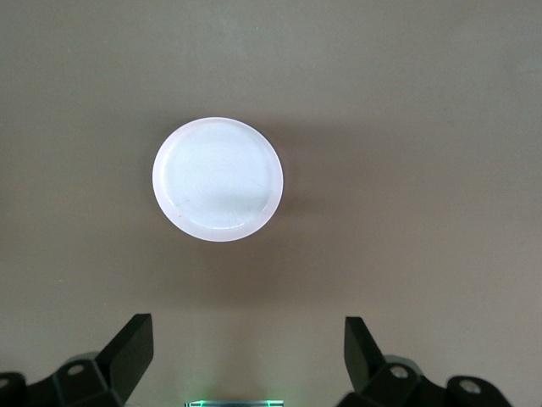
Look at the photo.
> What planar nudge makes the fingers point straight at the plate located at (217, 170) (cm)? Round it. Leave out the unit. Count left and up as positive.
(+7, +7)
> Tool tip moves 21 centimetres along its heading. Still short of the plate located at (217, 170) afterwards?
yes
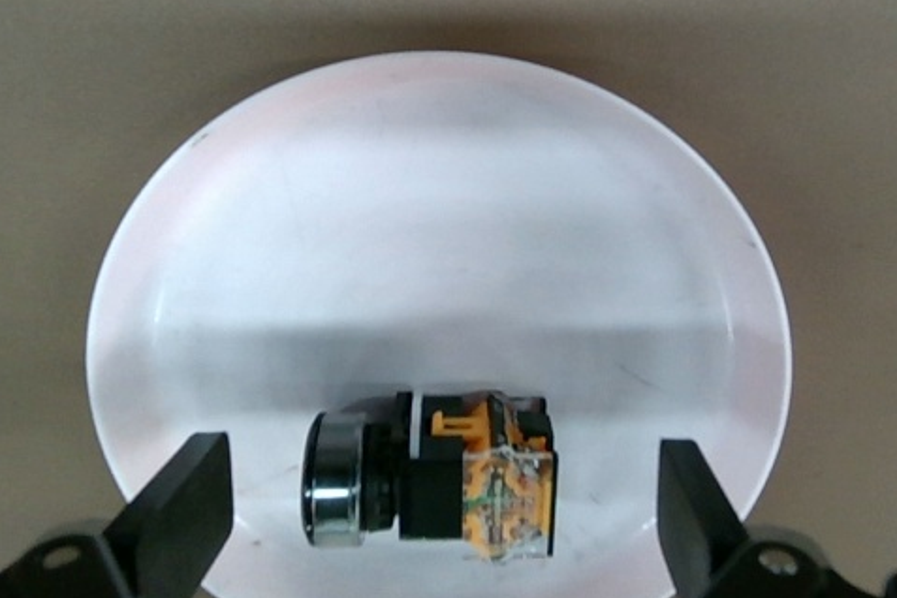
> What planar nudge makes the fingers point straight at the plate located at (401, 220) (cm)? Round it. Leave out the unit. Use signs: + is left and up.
(+1, +5)
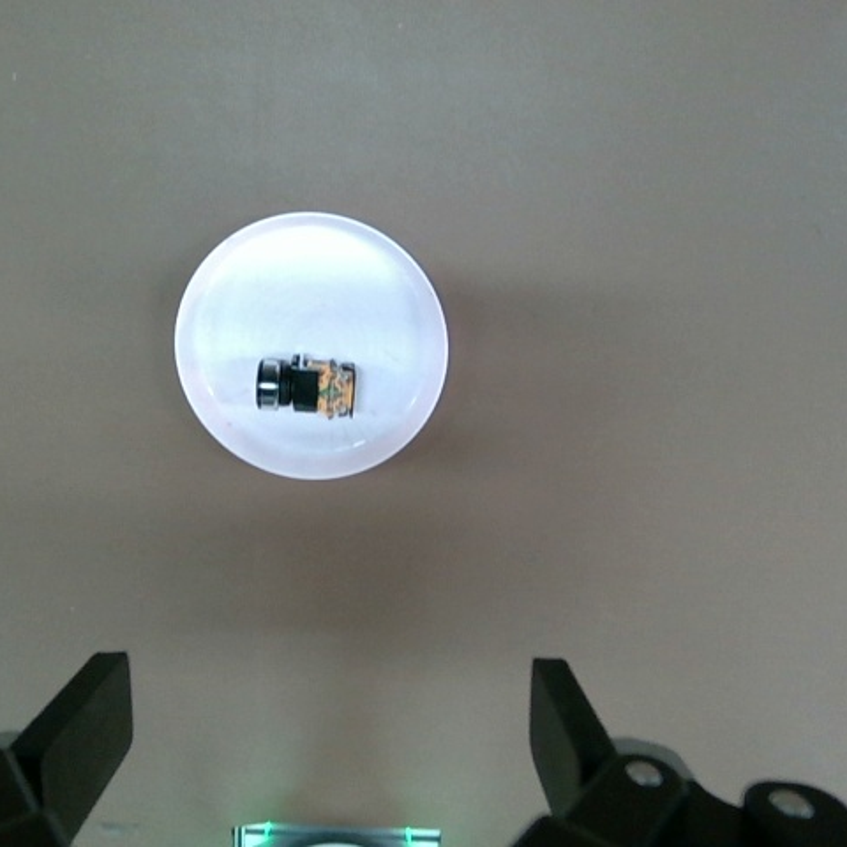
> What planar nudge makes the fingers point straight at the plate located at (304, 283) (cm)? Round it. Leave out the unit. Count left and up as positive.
(+4, +12)
